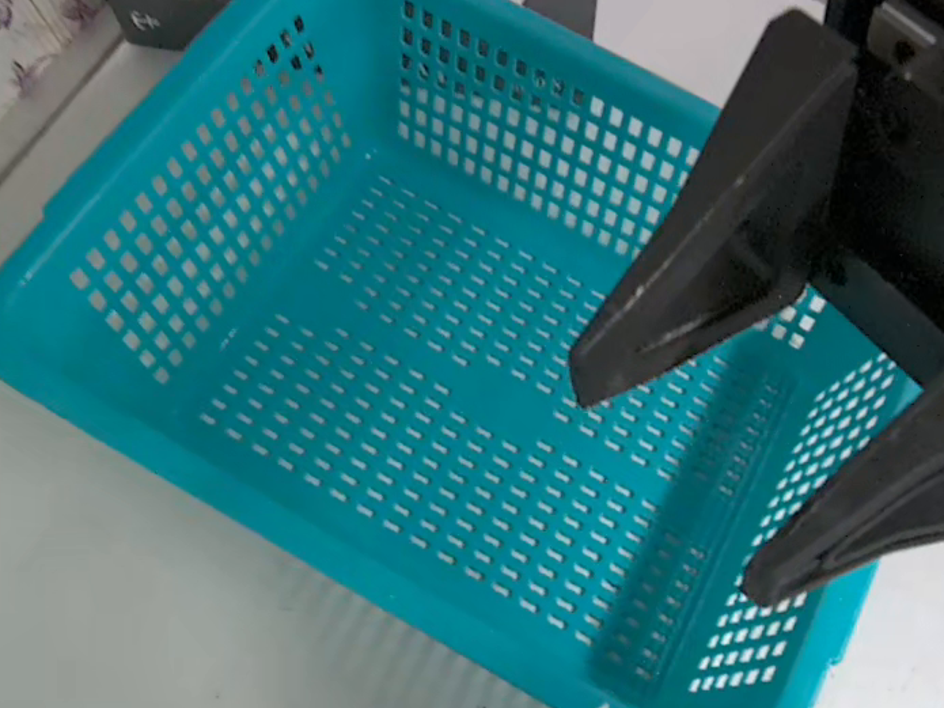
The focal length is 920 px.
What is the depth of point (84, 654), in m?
0.41
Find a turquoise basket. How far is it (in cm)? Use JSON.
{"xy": [298, 294], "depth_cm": 48.7}
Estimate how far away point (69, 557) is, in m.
0.43
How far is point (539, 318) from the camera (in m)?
0.50
